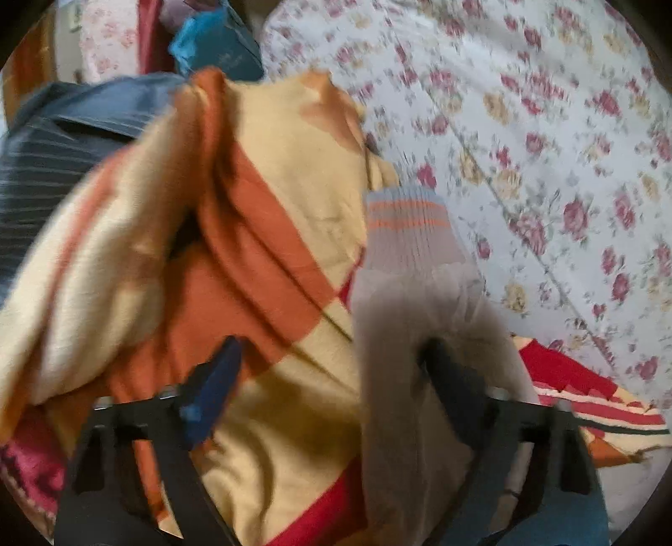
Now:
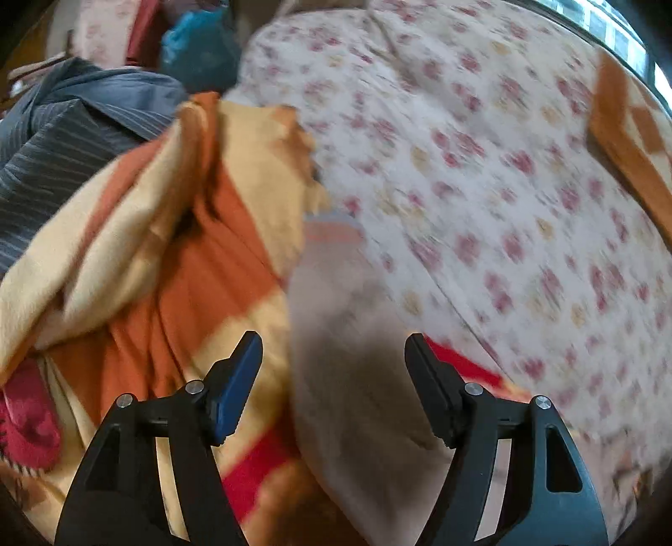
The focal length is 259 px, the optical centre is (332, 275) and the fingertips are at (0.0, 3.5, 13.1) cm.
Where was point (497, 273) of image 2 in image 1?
[613, 249]
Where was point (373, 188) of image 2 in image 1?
[448, 151]
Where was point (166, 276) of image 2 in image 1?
[173, 305]
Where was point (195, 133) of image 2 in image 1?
[192, 115]
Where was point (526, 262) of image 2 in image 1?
[639, 232]
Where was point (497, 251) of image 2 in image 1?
[610, 219]
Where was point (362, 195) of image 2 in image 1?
[435, 162]
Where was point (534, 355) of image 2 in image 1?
[649, 352]
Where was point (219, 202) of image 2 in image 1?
[237, 195]
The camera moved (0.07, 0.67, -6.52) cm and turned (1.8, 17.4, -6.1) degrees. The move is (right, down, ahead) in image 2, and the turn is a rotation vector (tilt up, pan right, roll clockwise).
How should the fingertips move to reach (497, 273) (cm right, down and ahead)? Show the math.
In image 1: (613, 249)
Lens distortion: too large to triangulate
Estimated depth ≈ 23.0 cm
Right of the camera ≈ 17.2 cm
Down from the camera ≈ -0.2 cm
From the fingertips = (right, down, depth) - fingertips = (17.2, -0.2, 23.0) - (0.0, 3.5, 13.1) = (17.2, -3.7, 9.9) cm
If I closed now, would that point be between the fingertips? no
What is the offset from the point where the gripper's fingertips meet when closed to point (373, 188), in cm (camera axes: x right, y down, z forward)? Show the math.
In image 1: (448, 151)
Lens distortion: too large to triangulate
Estimated depth ≈ 27.0 cm
Right of the camera ≈ 4.5 cm
Down from the camera ≈ -9.5 cm
From the fingertips = (right, down, depth) - fingertips = (4.5, -9.5, 27.0) - (0.0, 3.5, 13.1) = (4.5, -13.0, 13.9) cm
If I closed now, would that point be between the fingertips? no
